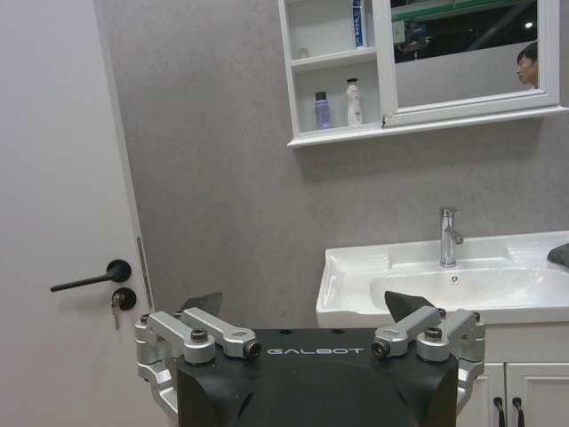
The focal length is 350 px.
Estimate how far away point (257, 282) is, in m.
0.961
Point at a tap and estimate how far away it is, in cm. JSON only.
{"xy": [447, 258], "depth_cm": 78.9}
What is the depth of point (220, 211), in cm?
93.8
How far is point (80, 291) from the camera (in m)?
0.567
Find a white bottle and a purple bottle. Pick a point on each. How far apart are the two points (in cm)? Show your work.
White bottle: at (352, 92), depth ≈ 77.8 cm
Purple bottle: at (321, 106), depth ≈ 79.2 cm
Gap in the image plane ≈ 7.3 cm
Depth gap = 79.2 - 77.8 = 1.4 cm
Distance = √(gap in the image plane² + depth gap²) = √(7.3² + 1.4²) = 7.4 cm
